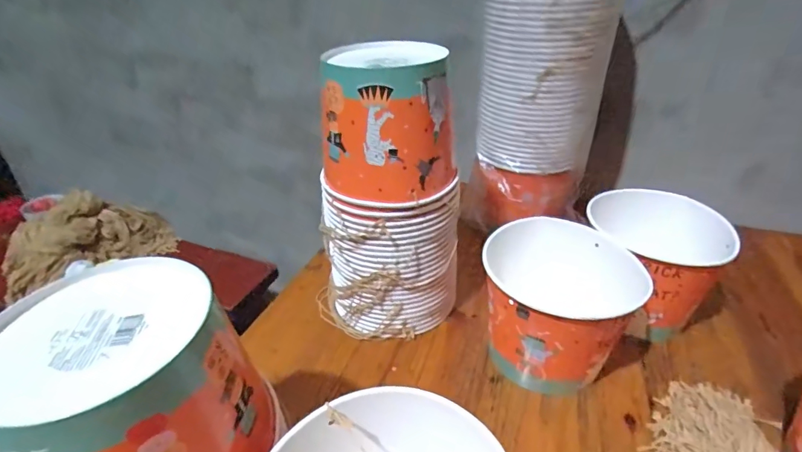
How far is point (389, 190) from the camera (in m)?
0.445
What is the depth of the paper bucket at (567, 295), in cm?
49.2
